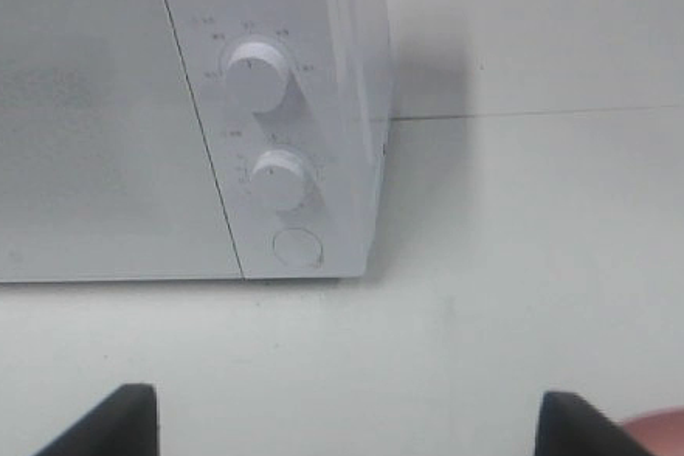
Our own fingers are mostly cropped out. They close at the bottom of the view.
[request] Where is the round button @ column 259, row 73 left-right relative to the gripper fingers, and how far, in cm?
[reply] I'd say 4.4cm left.
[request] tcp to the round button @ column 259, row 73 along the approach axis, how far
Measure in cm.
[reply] The round button @ column 259, row 73: 34.0cm.
